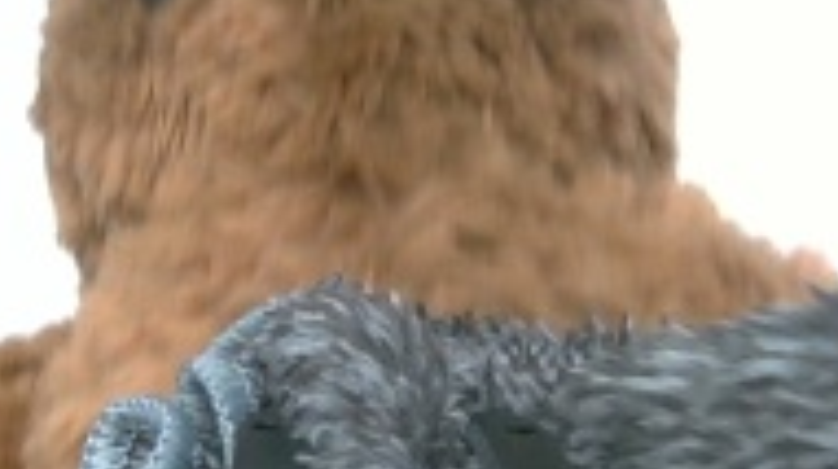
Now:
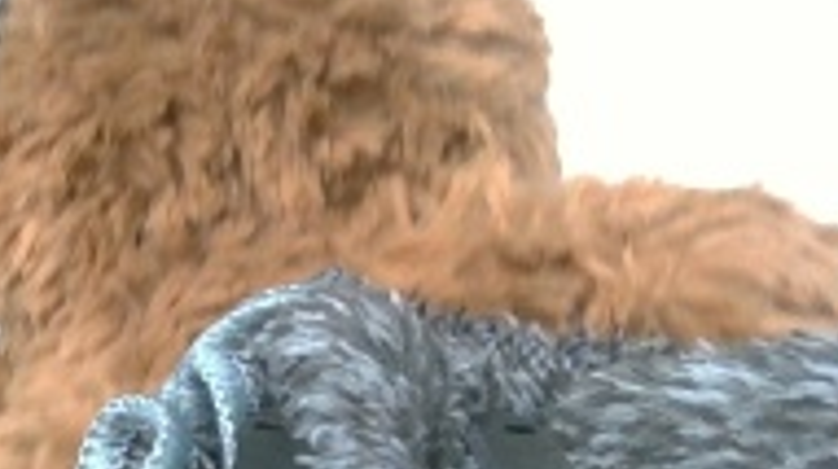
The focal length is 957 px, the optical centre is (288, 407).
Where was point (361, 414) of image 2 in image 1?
moved
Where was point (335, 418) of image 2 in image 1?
moved
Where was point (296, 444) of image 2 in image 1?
moved
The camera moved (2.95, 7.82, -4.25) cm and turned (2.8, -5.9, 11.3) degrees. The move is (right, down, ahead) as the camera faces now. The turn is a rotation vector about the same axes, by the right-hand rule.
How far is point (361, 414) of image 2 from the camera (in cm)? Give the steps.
Match in image 1: it moved, so can't triangulate
Depth by eye ≈ 10.8 cm
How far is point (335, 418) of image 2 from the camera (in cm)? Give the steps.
Match in image 1: it moved, so can't triangulate
Depth by eye ≈ 10.6 cm
